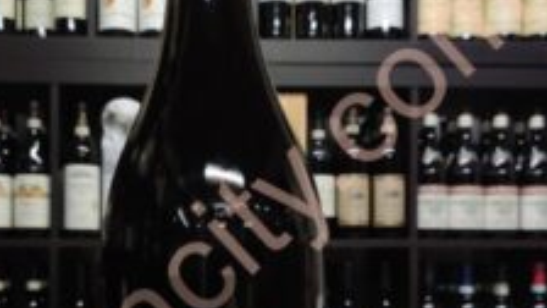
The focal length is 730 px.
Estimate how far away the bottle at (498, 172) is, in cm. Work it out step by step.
Edges: (501, 112), (501, 232)
Physical size ≈ 27.0 cm
Apparent size = 232 - 112 = 120 px
Depth = focal length × physical size / apparent size = 730 × 27.0 / 120 = 164.2 cm
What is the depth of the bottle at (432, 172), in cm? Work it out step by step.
Edges: (432, 112), (432, 231)
Physical size ≈ 27.6 cm
Apparent size = 231 - 112 = 119 px
Depth = focal length × physical size / apparent size = 730 × 27.6 / 119 = 169.3 cm
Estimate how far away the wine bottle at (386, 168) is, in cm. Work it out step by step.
Edges: (389, 109), (389, 229)
Physical size ≈ 27.9 cm
Apparent size = 229 - 109 = 120 px
Depth = focal length × physical size / apparent size = 730 × 27.9 / 120 = 169.7 cm
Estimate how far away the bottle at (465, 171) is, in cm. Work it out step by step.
Edges: (465, 111), (465, 232)
Physical size ≈ 27.2 cm
Apparent size = 232 - 111 = 121 px
Depth = focal length × physical size / apparent size = 730 × 27.2 / 121 = 164.1 cm
